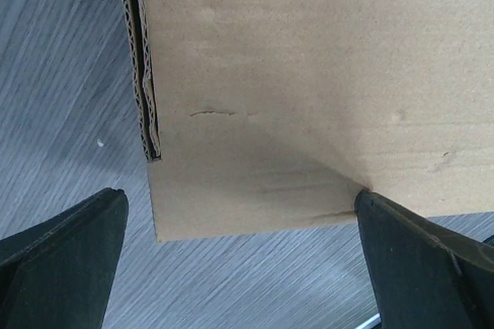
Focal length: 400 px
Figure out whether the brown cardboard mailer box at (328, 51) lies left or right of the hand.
right
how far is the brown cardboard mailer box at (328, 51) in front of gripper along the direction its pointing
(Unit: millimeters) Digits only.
7
